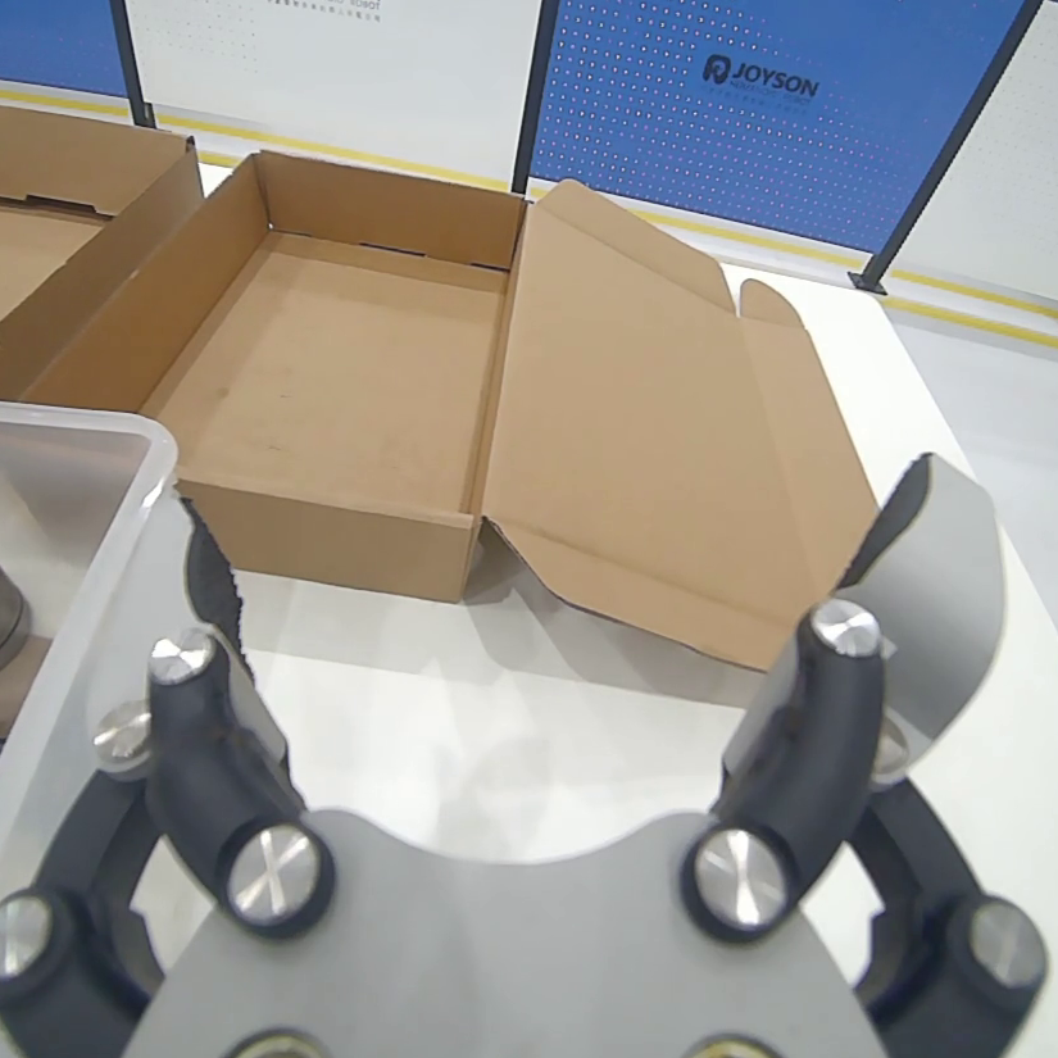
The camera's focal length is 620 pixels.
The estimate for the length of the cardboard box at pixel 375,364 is 482 mm.
